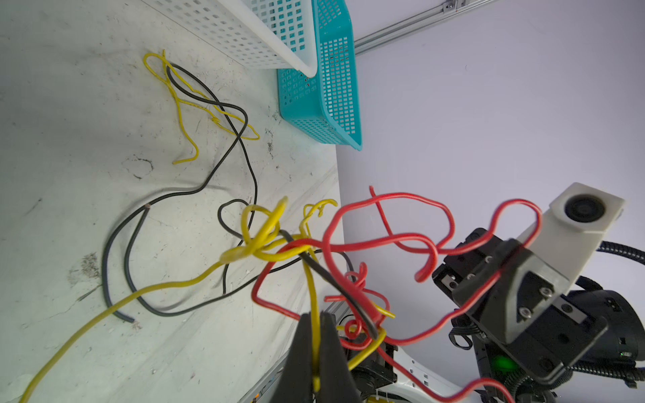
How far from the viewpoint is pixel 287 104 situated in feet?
1.384

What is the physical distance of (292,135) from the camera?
47.3cm

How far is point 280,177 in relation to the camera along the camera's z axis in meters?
0.418

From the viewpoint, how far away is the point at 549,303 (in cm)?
16.9

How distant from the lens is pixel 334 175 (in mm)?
680

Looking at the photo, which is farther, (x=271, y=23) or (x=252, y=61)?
(x=271, y=23)

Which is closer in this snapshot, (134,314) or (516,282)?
(516,282)

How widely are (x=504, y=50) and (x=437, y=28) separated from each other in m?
0.185

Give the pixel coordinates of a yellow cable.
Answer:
(311, 289)

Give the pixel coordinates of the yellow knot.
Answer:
[258,244]

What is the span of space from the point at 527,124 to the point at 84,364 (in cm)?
86.1

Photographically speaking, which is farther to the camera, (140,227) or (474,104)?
(474,104)

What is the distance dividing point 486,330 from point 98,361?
0.299m

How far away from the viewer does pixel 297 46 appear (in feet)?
1.148

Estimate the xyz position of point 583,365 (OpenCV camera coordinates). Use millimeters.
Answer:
(216, 126, 184)

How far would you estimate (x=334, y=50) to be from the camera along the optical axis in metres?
0.618

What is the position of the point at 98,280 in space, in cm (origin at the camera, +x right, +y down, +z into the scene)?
(-16.9, 6.0, 17.6)

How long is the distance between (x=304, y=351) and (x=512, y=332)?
18.2 cm

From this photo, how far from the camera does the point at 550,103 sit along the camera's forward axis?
55.3 centimetres
